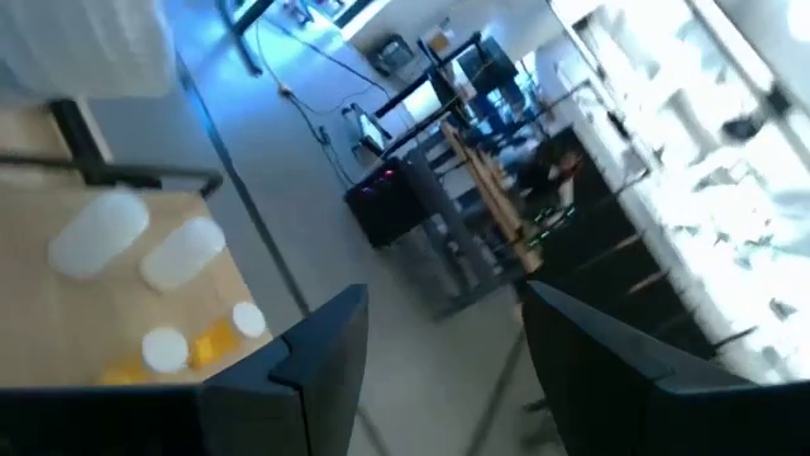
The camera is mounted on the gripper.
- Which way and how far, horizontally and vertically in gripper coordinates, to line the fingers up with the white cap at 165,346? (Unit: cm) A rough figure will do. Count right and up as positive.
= -16, -9
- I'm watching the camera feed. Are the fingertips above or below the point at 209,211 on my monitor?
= below
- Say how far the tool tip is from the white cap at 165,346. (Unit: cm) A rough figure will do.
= 21
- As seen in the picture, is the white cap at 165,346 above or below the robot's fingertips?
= below
